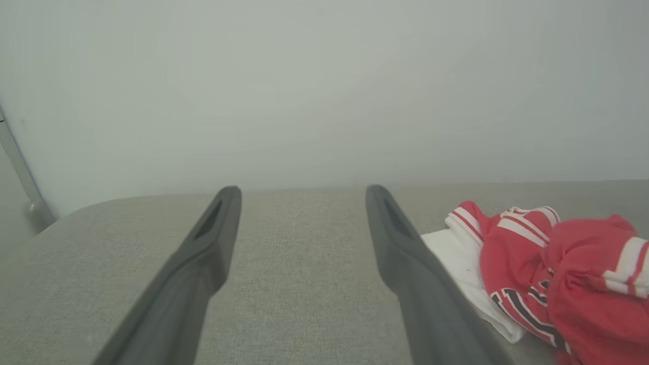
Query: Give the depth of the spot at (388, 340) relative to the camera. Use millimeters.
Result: About 244 mm from the camera.
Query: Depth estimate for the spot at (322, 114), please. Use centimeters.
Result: Around 61.7 cm.
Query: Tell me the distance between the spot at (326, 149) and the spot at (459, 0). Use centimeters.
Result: Looks like 35.4 cm.
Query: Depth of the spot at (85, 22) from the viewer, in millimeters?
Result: The spot at (85, 22) sits about 531 mm away.
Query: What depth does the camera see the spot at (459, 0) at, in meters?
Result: It's about 0.531 m away.
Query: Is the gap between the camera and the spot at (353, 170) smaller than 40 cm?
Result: no
